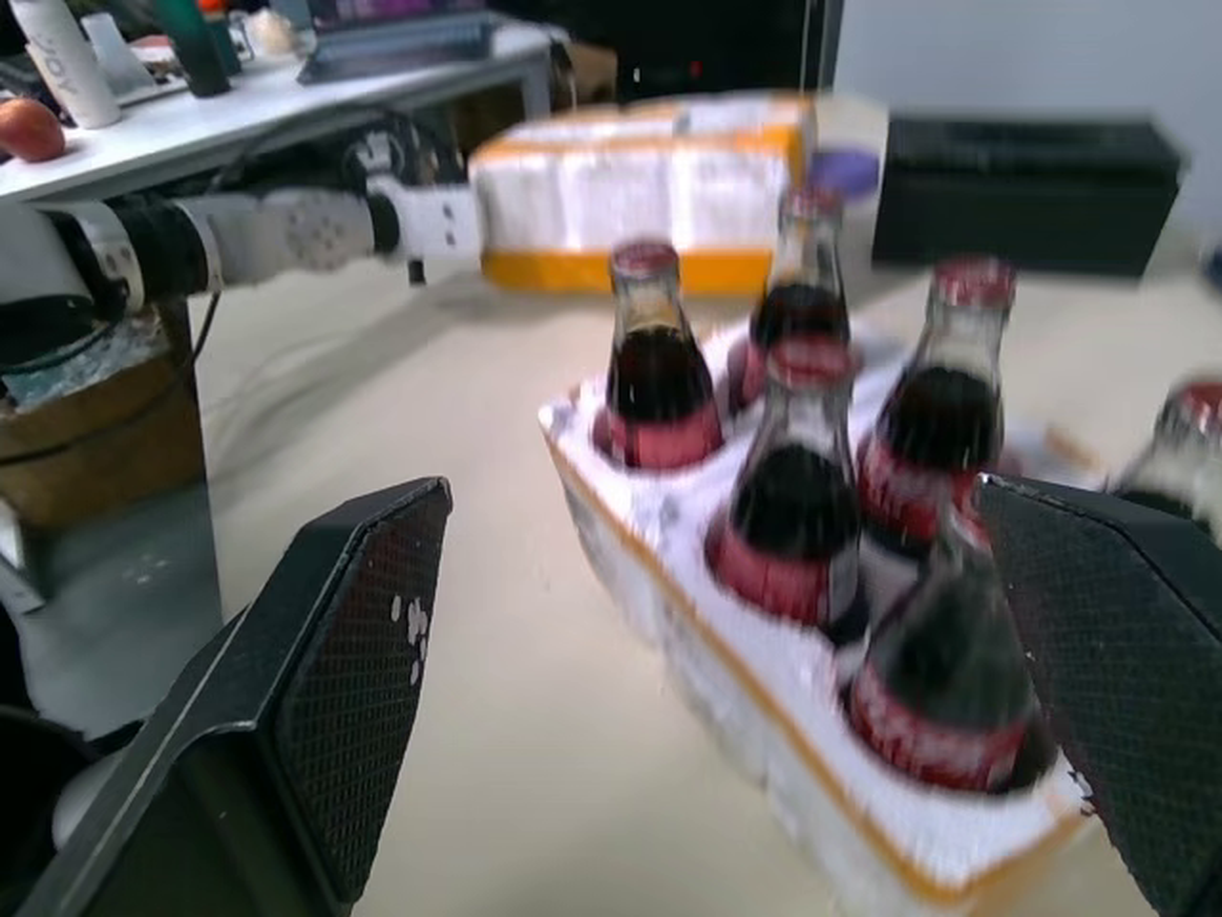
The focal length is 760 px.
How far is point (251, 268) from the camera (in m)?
0.489
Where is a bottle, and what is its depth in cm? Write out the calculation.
Pixel: (940, 430)
Edge pixels: (896, 385), (1003, 431)
Size in the image = sqrt((1003 - 896)**2 + (431 - 385)**2) = 116 px
Physical size ~ 4.4 cm
Distance = focal length * physical size / size in the image = 760 * 4.4 / 116 = 28.8 cm
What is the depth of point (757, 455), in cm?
25.4
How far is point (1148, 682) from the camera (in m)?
0.068
